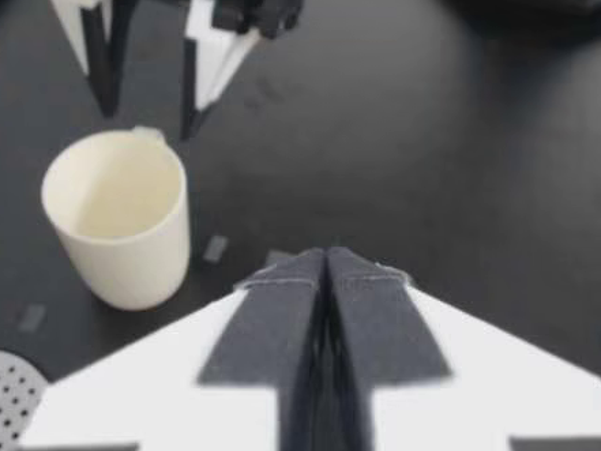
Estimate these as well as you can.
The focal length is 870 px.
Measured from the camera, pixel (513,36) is 632 millimetres away.
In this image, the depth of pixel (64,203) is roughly 488 millimetres.
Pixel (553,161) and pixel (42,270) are 331 millimetres apart.
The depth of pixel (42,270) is 526 millimetres.
